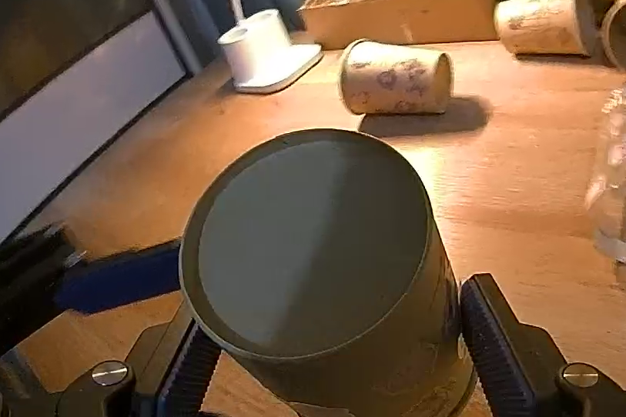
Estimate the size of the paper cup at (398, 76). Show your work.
Real span ≈ 9.7 cm
Edges: (339, 76), (451, 76)
Span in the image = 451 - 339 = 112 px
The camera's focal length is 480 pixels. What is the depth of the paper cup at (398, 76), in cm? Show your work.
Distance = focal length · real span / span in the image = 480 · 9.7 / 112 = 41.6 cm
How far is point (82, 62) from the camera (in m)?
0.593
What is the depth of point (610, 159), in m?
0.214
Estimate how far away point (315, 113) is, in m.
0.488
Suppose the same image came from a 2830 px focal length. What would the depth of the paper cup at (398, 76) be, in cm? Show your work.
Distance = focal length · real span / span in the image = 2830 · 9.7 / 112 = 245.1 cm
